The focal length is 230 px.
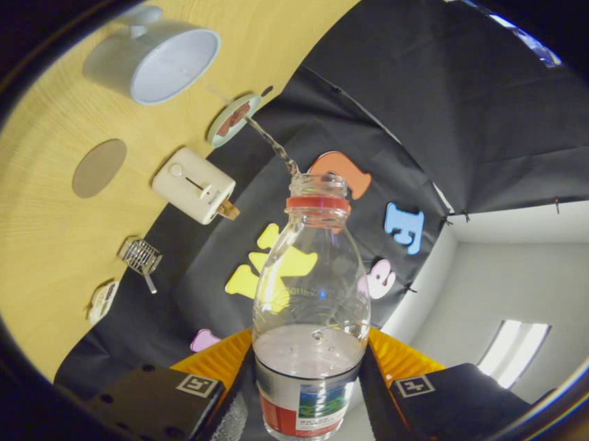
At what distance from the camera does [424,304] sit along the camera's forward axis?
4.991 ft

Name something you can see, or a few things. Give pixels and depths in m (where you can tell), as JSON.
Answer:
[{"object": "little wire rack", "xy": [139, 256]}, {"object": "round coloured disc", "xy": [234, 119], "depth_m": 0.538}, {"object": "white cup", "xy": [157, 55]}, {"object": "round brown coaster", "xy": [99, 168]}, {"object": "small white toaster", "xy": [193, 185], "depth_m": 0.412}, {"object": "bright ceiling light panel", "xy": [513, 353]}]

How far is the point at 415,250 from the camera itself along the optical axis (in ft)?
4.212

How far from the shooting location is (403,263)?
49.73 inches

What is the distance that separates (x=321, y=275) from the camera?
3.64 inches

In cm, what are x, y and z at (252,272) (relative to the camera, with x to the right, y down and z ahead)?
(-17.0, 24.0, 87.9)

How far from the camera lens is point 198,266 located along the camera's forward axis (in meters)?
0.778

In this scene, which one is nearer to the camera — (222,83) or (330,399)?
(330,399)

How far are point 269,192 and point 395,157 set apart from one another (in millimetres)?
717

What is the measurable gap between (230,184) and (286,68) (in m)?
0.423

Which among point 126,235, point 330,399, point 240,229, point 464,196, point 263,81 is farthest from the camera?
point 464,196

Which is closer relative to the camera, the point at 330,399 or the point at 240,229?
the point at 330,399

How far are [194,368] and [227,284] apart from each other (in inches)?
32.47

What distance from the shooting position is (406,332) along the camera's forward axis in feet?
4.806

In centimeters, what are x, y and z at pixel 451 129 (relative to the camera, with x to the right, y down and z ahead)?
(73.9, -52.7, 81.2)

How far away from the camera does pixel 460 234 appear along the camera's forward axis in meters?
1.597

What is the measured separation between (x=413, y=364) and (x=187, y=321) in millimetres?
962

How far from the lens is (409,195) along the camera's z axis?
1.170 m
